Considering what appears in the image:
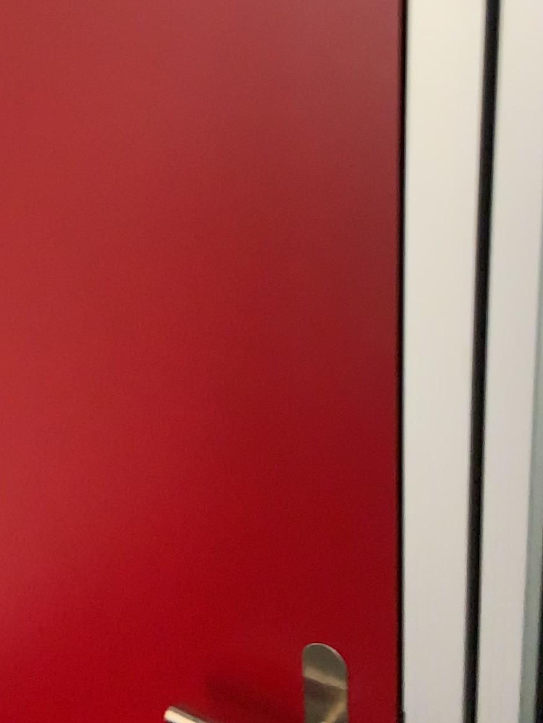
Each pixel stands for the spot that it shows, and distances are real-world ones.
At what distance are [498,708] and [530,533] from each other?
0.15m

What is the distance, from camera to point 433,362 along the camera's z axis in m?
0.67

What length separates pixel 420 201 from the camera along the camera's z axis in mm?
636

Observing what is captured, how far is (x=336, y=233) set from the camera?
681 millimetres

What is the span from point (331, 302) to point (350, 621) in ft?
0.85

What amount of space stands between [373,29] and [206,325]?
0.26m

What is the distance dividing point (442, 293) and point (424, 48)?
6.2 inches

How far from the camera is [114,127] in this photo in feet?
2.46

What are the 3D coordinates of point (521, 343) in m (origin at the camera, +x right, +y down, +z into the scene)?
(0.16, -0.01, 0.64)

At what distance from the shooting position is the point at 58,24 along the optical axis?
0.75 meters

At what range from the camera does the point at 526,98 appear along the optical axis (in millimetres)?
597

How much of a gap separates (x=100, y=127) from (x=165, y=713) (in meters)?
0.52

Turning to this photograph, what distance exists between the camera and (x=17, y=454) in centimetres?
93

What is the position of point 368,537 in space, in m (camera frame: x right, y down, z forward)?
(0.07, 0.13, 0.75)

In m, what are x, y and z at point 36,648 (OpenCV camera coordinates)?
(-0.24, 0.29, 1.02)

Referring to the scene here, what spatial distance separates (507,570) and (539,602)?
0.04 meters

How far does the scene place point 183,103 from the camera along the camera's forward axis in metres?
0.71

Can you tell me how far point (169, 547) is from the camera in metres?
0.86
